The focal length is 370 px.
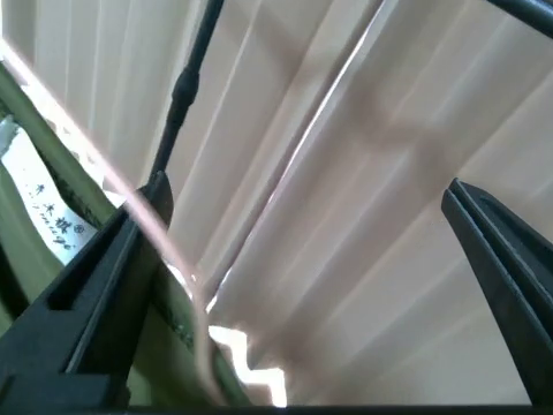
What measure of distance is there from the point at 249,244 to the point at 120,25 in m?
0.553

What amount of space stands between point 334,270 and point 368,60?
15.87 inches

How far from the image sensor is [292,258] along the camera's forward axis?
814 millimetres

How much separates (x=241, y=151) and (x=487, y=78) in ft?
1.494

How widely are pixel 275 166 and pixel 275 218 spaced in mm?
119

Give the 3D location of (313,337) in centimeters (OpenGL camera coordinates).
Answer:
(8.8, -30.4, -87.4)

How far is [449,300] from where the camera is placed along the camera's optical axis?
647 mm

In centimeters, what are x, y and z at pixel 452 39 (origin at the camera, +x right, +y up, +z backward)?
(23.2, 22.2, -48.8)

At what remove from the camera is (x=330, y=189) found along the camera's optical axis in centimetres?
68.6

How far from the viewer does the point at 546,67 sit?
45.2cm

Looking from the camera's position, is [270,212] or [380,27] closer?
[380,27]

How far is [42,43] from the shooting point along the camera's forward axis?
3.263 ft

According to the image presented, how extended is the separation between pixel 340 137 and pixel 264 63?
18.6 cm

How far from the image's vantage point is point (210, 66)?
722 mm

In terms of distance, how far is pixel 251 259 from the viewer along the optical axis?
894 mm

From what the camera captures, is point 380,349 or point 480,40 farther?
point 380,349

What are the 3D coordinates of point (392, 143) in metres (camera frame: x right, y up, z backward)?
(0.184, 0.101, -0.590)

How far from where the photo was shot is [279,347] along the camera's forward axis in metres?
0.966

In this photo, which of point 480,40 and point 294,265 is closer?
point 480,40

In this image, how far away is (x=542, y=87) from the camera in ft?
1.519

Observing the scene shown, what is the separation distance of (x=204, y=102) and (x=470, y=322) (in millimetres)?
651
